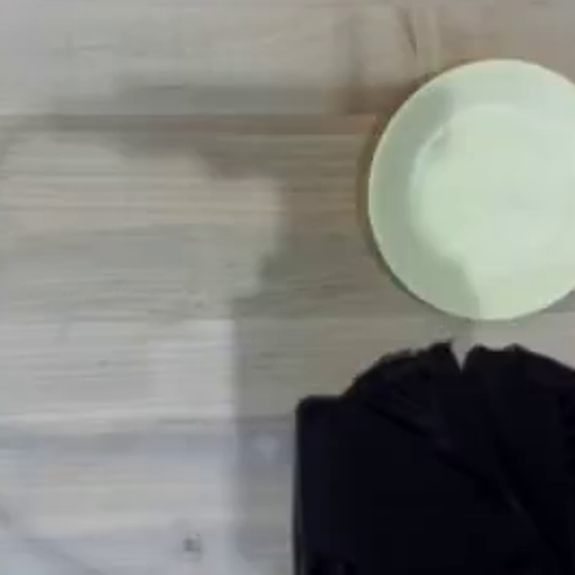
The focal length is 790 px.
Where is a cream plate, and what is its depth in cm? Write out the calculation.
Position in the image: (495, 172)
Edge pixels: (494, 61), (494, 317)
Span in pixels = 317 − 61 = 256 px
Actual span ≈ 11.4 cm
Depth = focal length × actual span ÷ span in pixels = 790 × 11.4 ÷ 256 = 35.2 cm
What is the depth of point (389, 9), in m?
0.343
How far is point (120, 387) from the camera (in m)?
0.362
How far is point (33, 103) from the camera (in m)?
0.340
